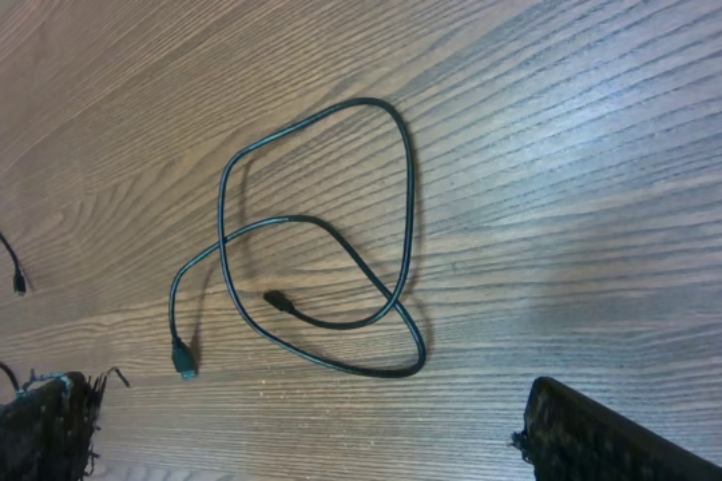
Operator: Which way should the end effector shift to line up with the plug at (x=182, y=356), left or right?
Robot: Left
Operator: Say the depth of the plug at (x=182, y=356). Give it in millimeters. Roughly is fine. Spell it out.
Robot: Three hundred seventy-six millimetres
